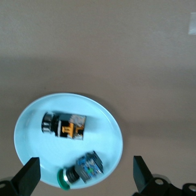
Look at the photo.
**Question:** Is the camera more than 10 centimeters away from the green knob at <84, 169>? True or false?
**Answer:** True.

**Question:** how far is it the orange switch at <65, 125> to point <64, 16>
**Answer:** 16.2 centimeters.

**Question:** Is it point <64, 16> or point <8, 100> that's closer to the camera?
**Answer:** Point <64, 16>.

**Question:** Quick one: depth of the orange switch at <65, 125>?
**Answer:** 23.8 centimeters.

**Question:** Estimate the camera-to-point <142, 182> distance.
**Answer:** 11.8 centimeters.

